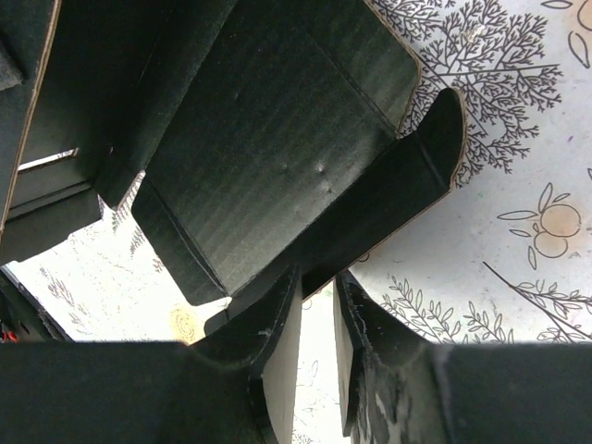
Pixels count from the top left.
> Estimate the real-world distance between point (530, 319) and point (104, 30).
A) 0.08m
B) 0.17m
B
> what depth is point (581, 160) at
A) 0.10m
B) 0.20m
A
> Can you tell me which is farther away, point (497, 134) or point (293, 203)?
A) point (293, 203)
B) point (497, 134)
A
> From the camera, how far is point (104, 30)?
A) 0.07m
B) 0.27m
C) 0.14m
C
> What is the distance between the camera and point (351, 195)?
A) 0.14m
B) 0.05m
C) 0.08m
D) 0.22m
A
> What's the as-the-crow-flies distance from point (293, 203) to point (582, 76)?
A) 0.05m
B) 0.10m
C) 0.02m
B
